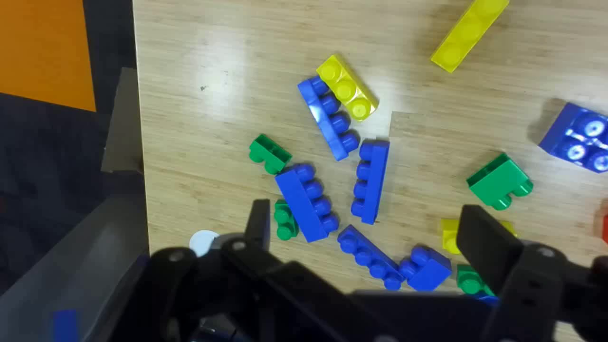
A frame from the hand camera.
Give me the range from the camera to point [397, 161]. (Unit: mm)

536 mm

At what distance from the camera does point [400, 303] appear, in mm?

93 mm

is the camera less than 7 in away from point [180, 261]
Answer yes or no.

yes

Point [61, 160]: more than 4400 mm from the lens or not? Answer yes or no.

no

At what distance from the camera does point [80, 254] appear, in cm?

146.5 cm

